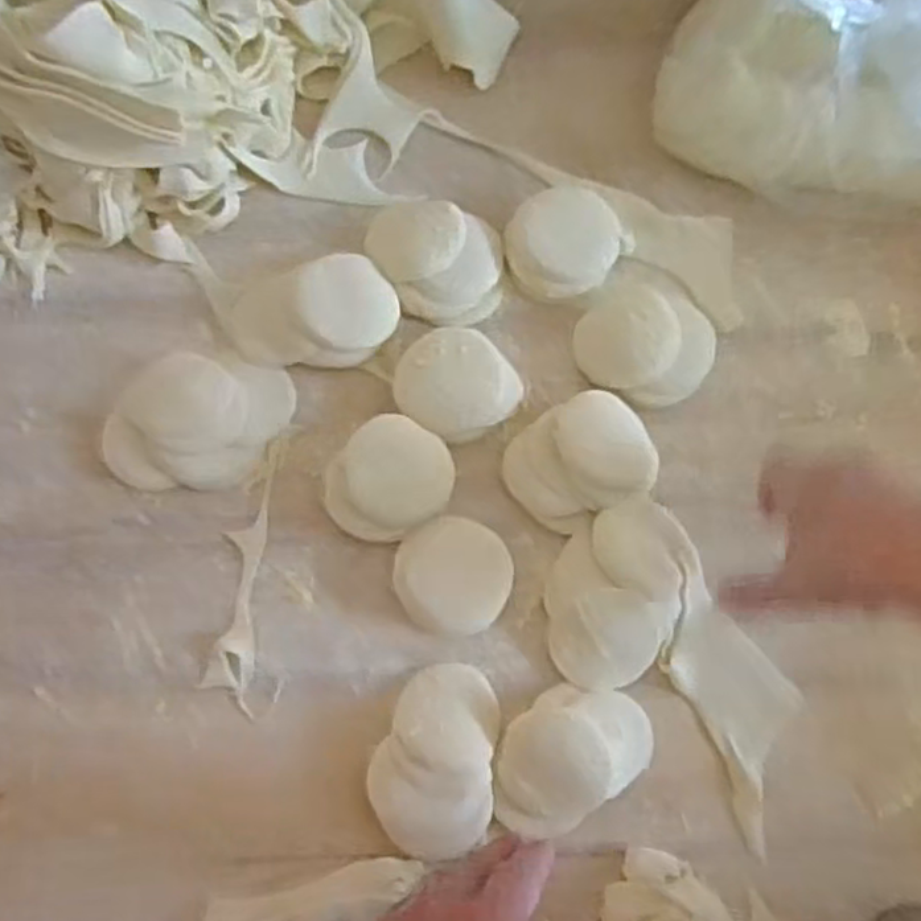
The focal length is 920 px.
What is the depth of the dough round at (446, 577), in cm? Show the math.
Edge pixels: (453, 515), (453, 638)
Actual size ~ 6.8 cm
Apparent size = 638 - 515 = 123 px
Distance = focal length * actual size / apparent size = 920 * 6.8 / 123 = 50.9 cm
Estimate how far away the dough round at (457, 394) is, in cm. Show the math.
Edge pixels: (413, 341), (499, 428)
Actual size ~ 7.0 cm
Apparent size = sqrt((499 - 413)**2 + (428 - 341)**2) = 122 px
Distance = focal length * actual size / apparent size = 920 * 7.0 / 122 = 52.8 cm
